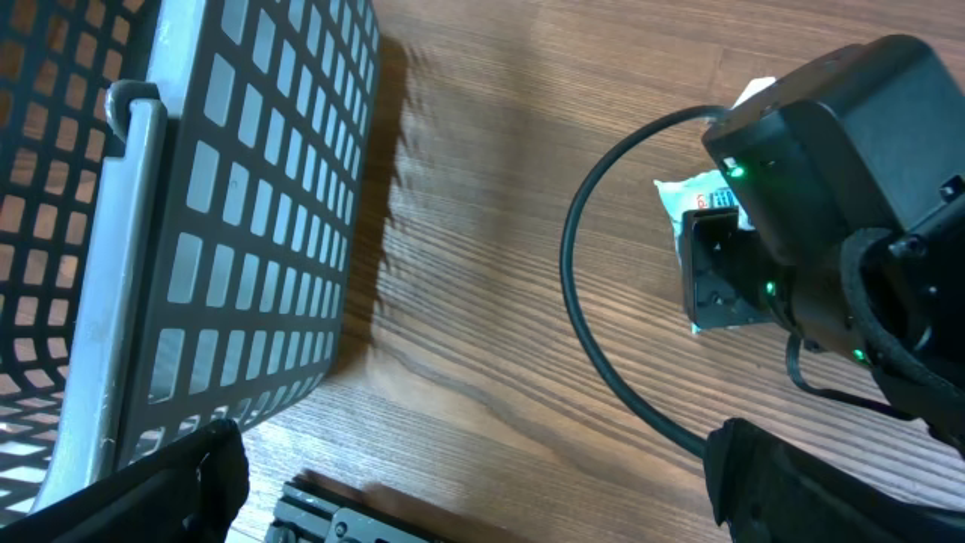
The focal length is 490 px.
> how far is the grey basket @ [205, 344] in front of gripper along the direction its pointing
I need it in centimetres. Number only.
9.9
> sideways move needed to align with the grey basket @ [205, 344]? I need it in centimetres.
left: 11.6
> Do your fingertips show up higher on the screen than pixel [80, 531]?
yes
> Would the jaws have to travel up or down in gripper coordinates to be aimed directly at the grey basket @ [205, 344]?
down
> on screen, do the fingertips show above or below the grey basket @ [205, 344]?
below
